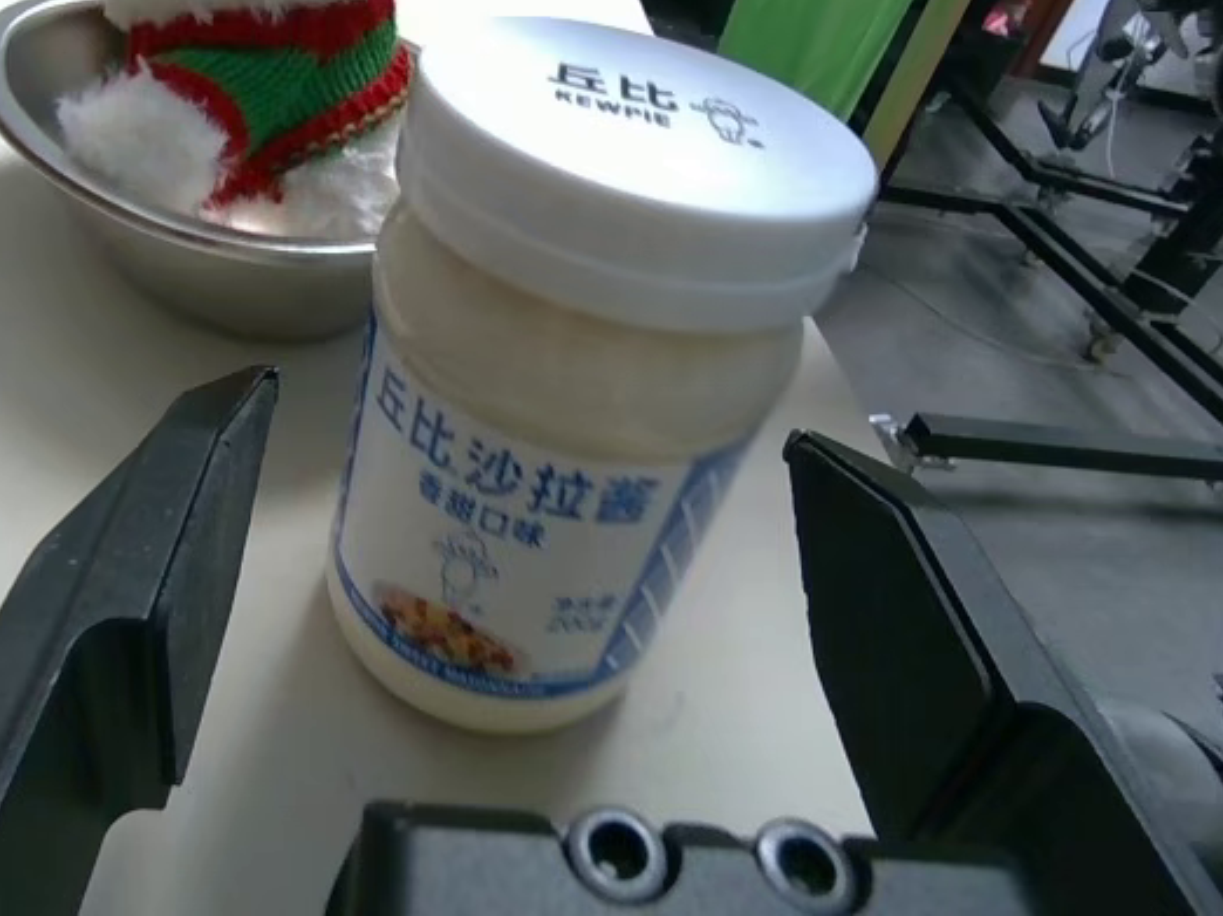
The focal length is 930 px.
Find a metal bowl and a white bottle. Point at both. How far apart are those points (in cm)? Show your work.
Metal bowl: pixel (212, 261), depth ≈ 20.5 cm
White bottle: pixel (619, 230), depth ≈ 10.5 cm
Offset across the image ≈ 7.6 cm
Depth offset = 20.5 - 10.5 = 10.0 cm
Distance = √(offset across the image² + depth offset²) = √(7.6² + 10.0²) = 12.6 cm
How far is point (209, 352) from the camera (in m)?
0.229
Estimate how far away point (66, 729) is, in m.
0.064
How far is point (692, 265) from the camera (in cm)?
10.7
